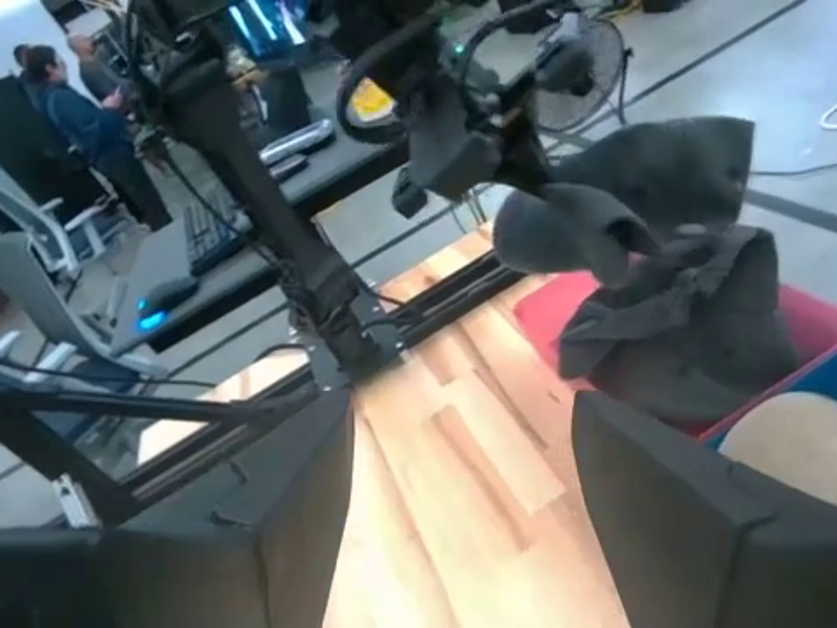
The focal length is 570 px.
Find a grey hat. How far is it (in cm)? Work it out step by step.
Location: (670, 166)
Endpoints: (650, 122), (663, 238)
Size in the image = sqrt((663 - 650)^2 + (238 - 122)^2) = 117 px
Actual size ≈ 8.7 cm
Distance = focal length * actual size / size in the image = 570 * 8.7 / 117 = 42.4 cm
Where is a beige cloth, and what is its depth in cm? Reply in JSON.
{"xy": [816, 445], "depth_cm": 36.8}
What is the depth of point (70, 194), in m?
3.920
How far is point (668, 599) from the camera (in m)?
0.074
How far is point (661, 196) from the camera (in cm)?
41.6
